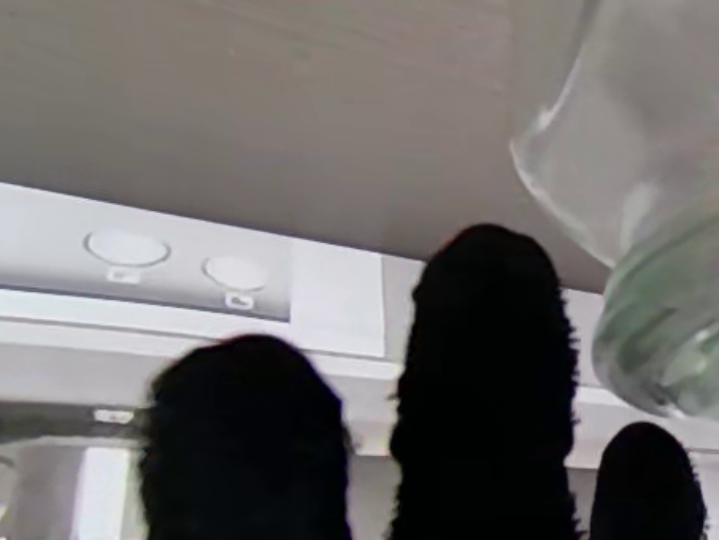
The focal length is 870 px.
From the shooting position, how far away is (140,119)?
0.35 meters

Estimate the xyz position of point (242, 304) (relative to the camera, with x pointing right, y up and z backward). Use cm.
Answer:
(-4.8, -1.6, -41.0)

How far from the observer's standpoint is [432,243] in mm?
427

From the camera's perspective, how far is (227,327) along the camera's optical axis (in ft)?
1.31

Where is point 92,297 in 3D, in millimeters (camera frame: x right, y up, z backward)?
(-101, -13, -390)

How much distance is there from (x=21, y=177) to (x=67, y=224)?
23mm

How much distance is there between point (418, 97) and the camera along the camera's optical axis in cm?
31.7

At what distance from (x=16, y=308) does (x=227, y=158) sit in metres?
0.10

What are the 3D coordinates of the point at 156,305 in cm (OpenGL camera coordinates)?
(-7.9, -1.6, -39.5)

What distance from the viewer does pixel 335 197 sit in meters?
0.39

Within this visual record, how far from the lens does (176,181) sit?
1.283 feet

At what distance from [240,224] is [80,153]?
0.240ft

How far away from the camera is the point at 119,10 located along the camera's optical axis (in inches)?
11.59

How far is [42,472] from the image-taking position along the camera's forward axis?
0.34 m

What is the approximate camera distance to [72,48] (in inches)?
12.45
